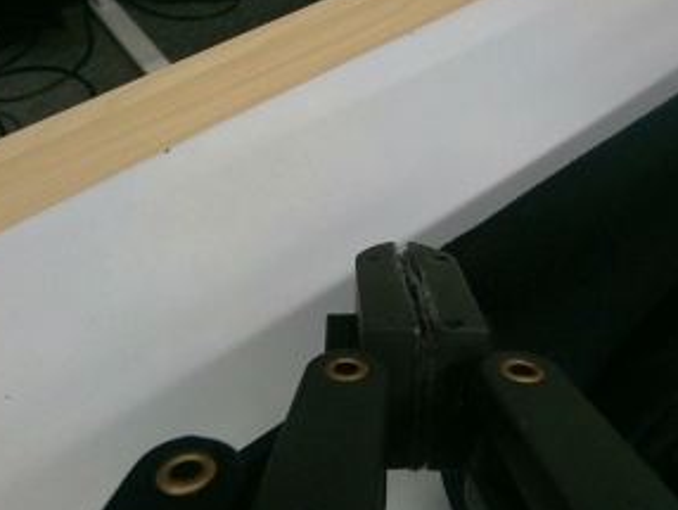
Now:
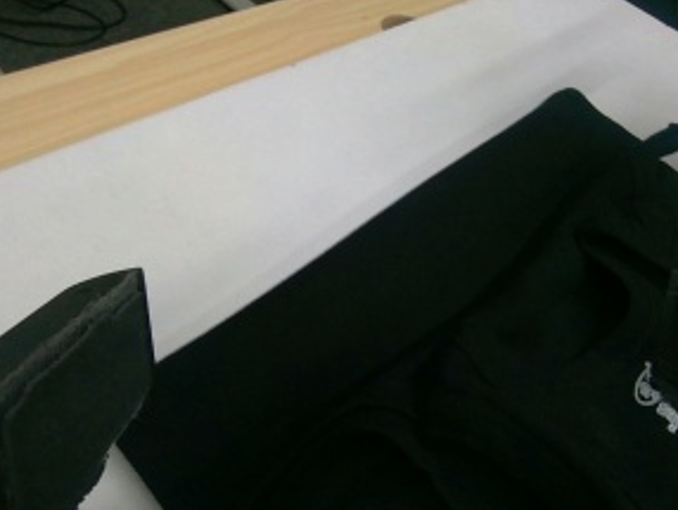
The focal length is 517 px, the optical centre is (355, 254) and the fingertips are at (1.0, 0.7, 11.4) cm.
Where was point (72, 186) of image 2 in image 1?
[240, 151]
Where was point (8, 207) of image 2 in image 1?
[195, 168]
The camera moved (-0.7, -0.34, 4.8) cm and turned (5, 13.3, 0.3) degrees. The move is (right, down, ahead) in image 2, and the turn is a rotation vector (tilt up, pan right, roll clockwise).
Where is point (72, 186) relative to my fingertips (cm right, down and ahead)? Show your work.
Match in image 1: (240, 151)
Lens distortion: small, but the shift is too small to rely on once the turn is undone
Estimated depth: about 25.1 cm
Right of the camera: about -13.9 cm
Down from the camera: about -3.3 cm
From the fingertips = (right, down, depth) - fingertips = (-13.9, -3.3, 25.1) - (1.0, 0.7, 11.4) = (-14.9, -4.0, 13.7) cm
Between the fingers? no
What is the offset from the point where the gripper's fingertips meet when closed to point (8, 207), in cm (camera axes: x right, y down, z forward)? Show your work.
Match in image 1: (195, 168)
Lens distortion: small
Corrected for the turn = (195, 168) rotated by (-5, -13.3, -0.3) degrees = (53, 209)
Shift in x = 53 - 8 = 45 px
Pixels from centre = 53 - 355 = -302 px
Depth = (focal length * move right - pixels from centre * move ahead) / shift = (517 * (-0.7) - (-302) * 4.8) / 45 = (-361.9 - (-1449.6)) / 45 = 1087.7 / 45 = 24.2 cm
Right of the camera: about -16.5 cm
Down from the camera: about -2.2 cm
From the fingertips = (right, down, depth) - fingertips = (-16.5, -2.2, 24.2) - (1.0, 0.7, 11.4) = (-17.5, -2.9, 12.8) cm
Between the fingers? no
